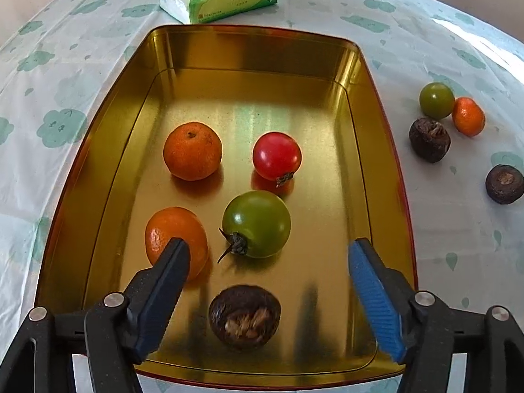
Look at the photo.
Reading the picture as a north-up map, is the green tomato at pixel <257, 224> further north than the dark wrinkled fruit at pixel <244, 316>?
Yes.
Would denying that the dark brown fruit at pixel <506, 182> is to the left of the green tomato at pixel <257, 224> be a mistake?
No.
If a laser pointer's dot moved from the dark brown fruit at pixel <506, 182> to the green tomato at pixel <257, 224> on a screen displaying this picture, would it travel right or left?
Left.
